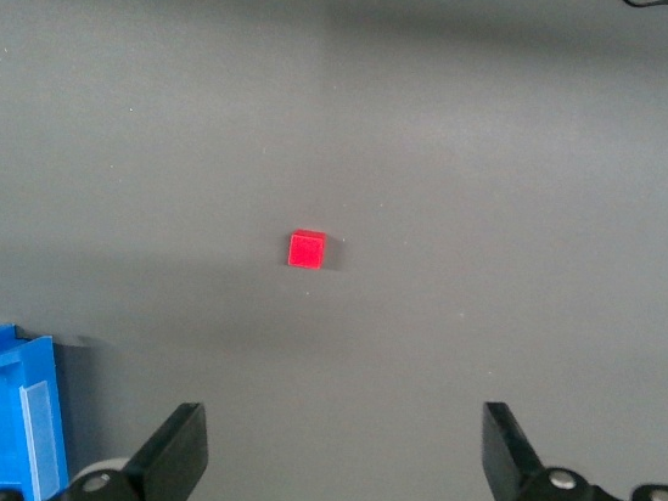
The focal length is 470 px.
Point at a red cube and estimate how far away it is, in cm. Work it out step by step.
Location: (307, 245)
Edges: (304, 268), (309, 231)
Size in the image = √((309 - 304)² + (268 - 231)²) = 37 px
True size ≈ 4.3 cm
Distance from the camera = focal length · true size / size in the image = 470 · 4.3 / 37 = 54.6 cm
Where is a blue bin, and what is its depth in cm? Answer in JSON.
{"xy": [17, 422], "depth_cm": 51.2}
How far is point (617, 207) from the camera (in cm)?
56.4
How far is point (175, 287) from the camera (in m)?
0.58
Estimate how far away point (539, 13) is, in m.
0.52
